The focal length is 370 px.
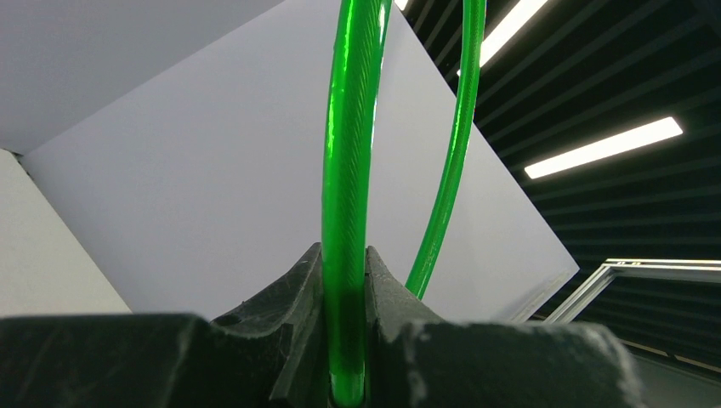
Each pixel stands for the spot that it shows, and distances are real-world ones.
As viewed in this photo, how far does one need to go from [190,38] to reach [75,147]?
350 millimetres

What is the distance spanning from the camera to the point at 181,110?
33.44 inches

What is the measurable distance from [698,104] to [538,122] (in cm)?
91.6

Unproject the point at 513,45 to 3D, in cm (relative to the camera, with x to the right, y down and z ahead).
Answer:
(98.5, -103.4, 231.4)

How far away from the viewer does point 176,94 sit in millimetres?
852

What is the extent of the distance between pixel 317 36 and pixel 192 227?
0.555 m

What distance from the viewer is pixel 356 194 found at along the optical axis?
96 mm

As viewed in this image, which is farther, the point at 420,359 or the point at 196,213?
the point at 196,213

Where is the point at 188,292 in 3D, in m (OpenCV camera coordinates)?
(-0.372, 0.184, 0.800)

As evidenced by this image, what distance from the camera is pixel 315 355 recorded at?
0.093m

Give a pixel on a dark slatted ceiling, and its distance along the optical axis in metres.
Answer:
[612, 69], 2.036 metres

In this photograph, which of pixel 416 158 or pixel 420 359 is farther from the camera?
pixel 416 158

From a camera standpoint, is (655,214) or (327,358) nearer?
(327,358)

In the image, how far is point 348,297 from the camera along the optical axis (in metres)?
0.103

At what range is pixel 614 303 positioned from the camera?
3.616 metres

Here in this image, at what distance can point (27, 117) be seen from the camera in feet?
2.323

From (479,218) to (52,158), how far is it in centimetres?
102.7

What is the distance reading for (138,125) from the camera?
83.1 cm
